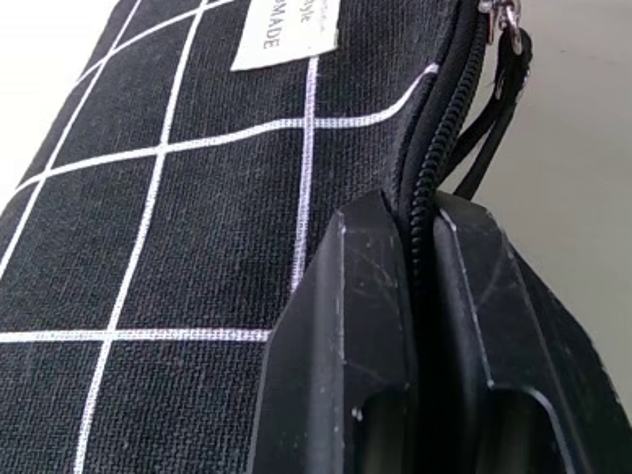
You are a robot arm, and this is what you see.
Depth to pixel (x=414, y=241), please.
Seen from the camera, pixel (x=414, y=241) lies at a depth of 84 mm.

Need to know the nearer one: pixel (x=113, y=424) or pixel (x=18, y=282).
Of pixel (x=113, y=424) and pixel (x=18, y=282), the shallower in depth is pixel (x=113, y=424).

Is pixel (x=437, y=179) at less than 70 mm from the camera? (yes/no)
No

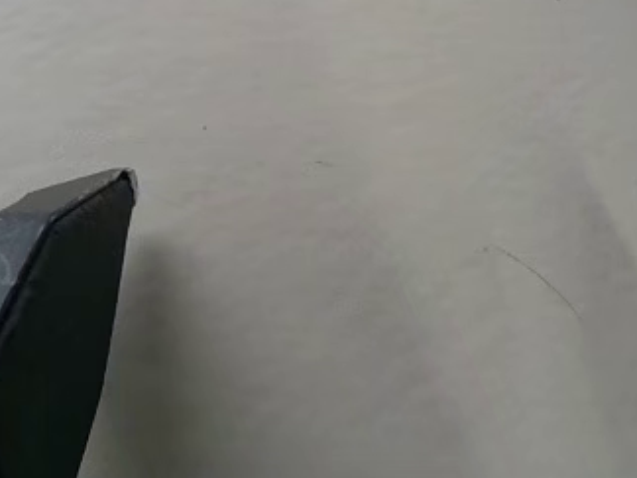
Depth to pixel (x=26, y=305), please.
Seen from the camera, pixel (x=26, y=305) lies at a depth of 69 mm.

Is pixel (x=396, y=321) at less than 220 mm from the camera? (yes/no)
Yes

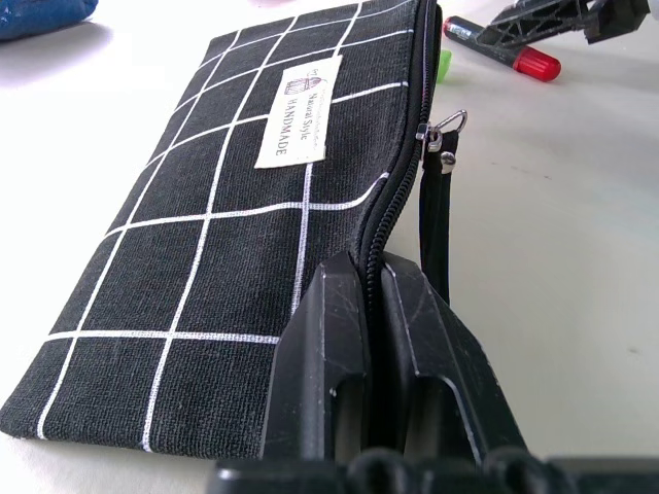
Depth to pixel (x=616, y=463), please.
Seen from the camera, pixel (x=616, y=463) lies at a depth of 44 mm.

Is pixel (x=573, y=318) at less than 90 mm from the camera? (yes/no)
No

